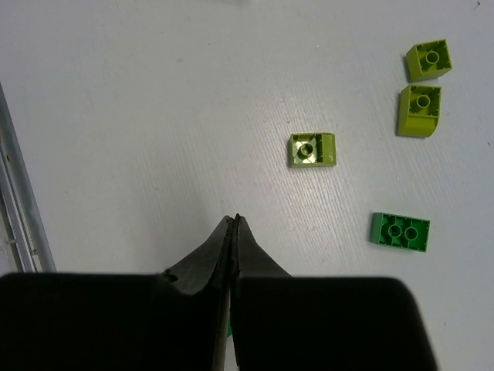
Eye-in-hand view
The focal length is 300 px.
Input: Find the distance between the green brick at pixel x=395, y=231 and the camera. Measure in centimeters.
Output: 30.0 centimeters
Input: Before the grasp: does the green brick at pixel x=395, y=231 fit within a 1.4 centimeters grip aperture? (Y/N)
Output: N
